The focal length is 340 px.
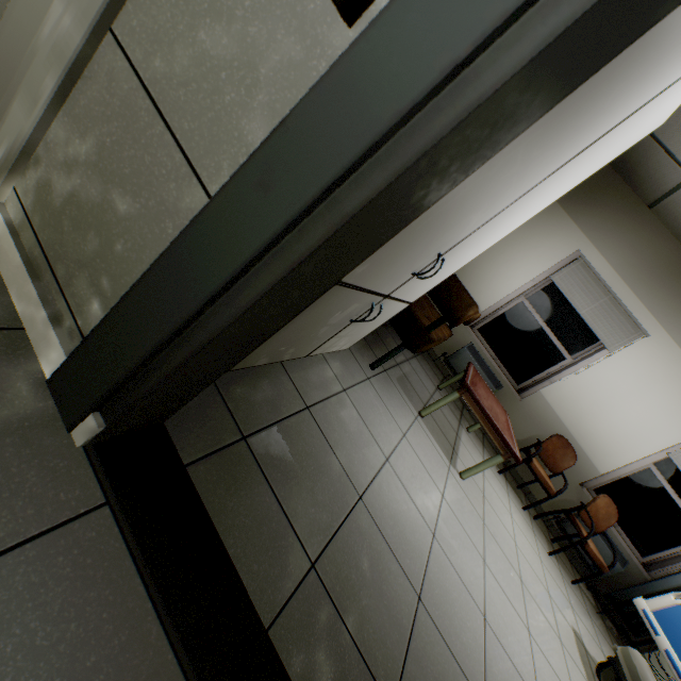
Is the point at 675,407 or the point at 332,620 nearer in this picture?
the point at 332,620

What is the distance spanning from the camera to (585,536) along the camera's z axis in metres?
3.87

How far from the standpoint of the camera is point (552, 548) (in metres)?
4.37

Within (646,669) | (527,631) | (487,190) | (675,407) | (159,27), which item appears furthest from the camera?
(675,407)

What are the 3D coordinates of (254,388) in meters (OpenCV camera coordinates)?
(-0.37, 0.21, 1.49)

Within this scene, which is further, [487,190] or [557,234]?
[557,234]

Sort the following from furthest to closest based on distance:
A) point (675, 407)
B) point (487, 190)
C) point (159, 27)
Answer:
point (675, 407) → point (487, 190) → point (159, 27)

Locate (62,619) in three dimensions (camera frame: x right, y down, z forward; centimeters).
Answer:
(-52, 53, 64)

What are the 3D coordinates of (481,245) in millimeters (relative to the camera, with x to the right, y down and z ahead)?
(742, -501, 1793)

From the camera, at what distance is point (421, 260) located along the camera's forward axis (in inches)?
54.8

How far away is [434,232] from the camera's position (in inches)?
45.9

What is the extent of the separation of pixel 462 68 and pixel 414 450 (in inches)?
95.6

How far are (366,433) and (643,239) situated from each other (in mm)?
4690

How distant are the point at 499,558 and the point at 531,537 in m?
1.56

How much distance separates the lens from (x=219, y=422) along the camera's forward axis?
122cm

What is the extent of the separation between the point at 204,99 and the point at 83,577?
0.99m

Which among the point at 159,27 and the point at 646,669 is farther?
the point at 646,669

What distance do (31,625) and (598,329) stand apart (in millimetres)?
5607

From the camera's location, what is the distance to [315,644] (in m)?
1.02

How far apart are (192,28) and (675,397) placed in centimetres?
591

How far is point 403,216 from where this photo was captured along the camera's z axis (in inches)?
26.1

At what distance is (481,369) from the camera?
16.5ft

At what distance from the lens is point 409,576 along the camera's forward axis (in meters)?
1.59
